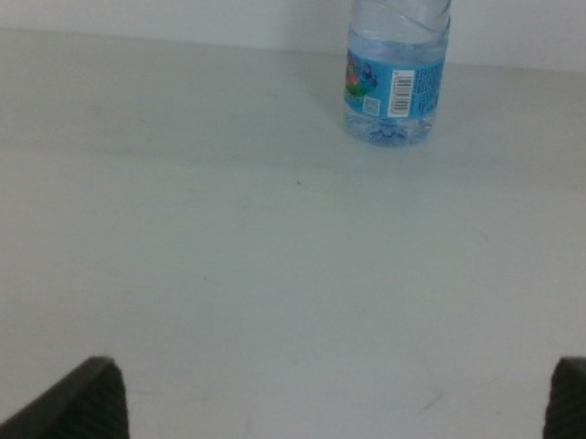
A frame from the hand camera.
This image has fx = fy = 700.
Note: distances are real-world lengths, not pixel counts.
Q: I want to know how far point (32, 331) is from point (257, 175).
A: 17.4 cm
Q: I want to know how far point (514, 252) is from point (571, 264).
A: 3.0 cm
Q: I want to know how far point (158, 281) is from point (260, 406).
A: 9.4 cm
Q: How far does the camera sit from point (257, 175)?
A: 44.1 cm
